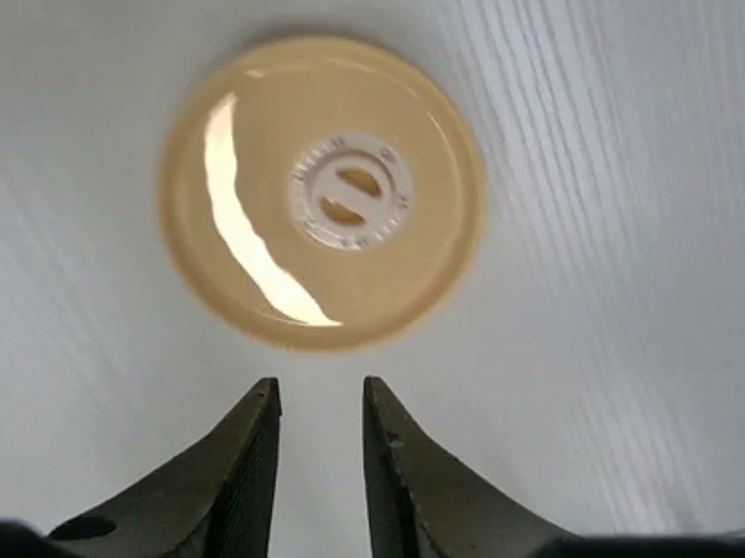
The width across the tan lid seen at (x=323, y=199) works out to 11 cm.
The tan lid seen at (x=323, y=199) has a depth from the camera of 25 cm.
